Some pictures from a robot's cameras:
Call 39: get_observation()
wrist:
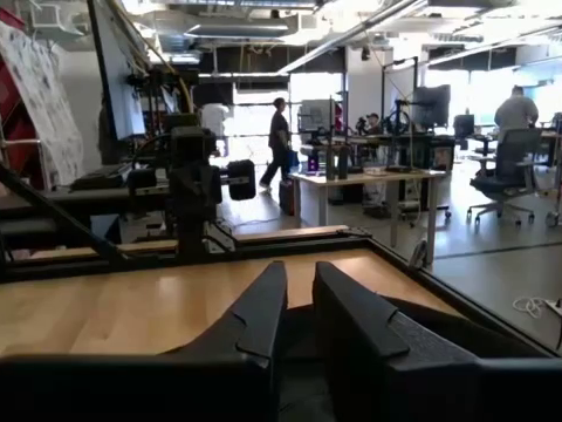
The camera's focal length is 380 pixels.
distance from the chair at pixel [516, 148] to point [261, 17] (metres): 3.36
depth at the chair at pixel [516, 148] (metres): 4.05
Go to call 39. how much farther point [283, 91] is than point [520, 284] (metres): 2.47
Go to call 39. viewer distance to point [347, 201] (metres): 4.99
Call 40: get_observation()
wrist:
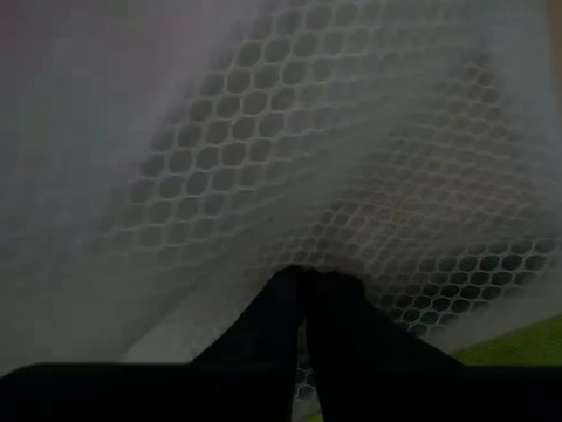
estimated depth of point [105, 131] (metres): 0.10
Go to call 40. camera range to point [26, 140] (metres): 0.10
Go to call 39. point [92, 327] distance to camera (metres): 0.52
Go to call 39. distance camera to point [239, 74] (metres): 5.12
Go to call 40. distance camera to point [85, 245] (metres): 0.10
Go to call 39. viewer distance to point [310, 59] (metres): 5.23
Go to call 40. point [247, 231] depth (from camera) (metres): 0.10
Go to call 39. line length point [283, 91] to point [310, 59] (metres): 0.57
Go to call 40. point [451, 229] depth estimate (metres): 0.10
